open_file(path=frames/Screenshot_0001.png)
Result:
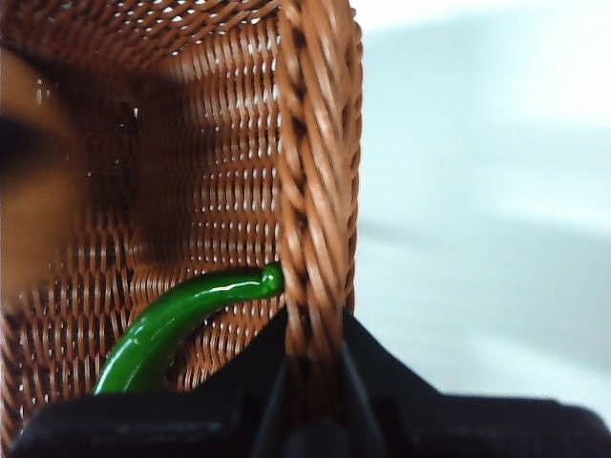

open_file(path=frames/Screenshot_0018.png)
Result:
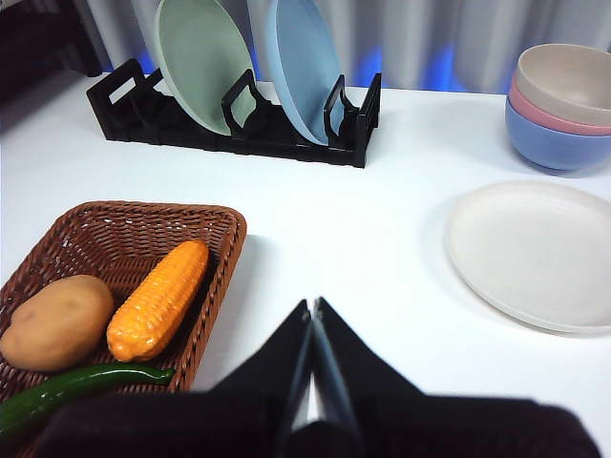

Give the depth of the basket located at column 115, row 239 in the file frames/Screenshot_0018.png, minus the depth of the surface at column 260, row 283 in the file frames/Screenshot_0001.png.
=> 30.4 cm.
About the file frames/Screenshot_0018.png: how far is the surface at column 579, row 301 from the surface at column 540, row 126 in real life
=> 20.3 cm.
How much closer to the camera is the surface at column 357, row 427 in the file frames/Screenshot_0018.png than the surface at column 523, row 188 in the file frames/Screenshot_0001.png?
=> 18.5 cm.
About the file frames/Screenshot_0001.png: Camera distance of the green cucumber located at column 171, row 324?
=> 15.6 cm.
